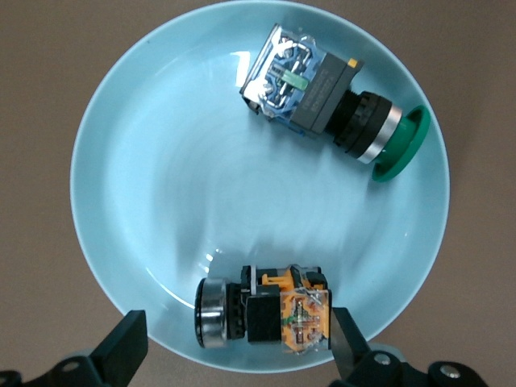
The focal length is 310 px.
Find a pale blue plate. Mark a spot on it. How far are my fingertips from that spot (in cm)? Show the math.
Where the fingertips would meet: pixel (240, 315), depth ≈ 16.4 cm
Pale blue plate: pixel (190, 187), depth ≈ 16.9 cm
Forward = object depth − fingertip depth = 16.9 − 16.4 = 0.5 cm
Right of the fingertips ≈ -2.8 cm
Down from the fingertips ≈ -6.7 cm
Straight-line distance = √(forward² + right² + down²) = √(0.5² + (-2.8)² + (-6.7)²) = 7.3 cm
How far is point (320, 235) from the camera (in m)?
0.17
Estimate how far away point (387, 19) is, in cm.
15.4
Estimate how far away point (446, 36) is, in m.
0.15
